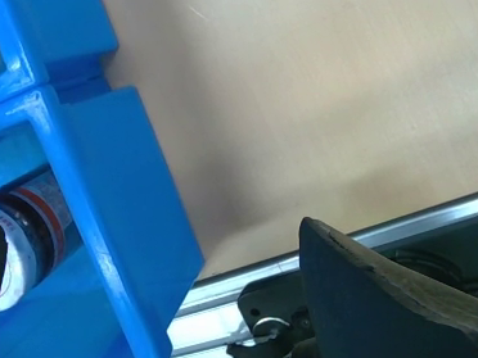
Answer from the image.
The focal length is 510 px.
### Do we move right or left to line up with the jar at <30, 209>?
Left.

### How far ahead along the tool axis is the jar at <30, 209> from the TCP?
~3 inches.

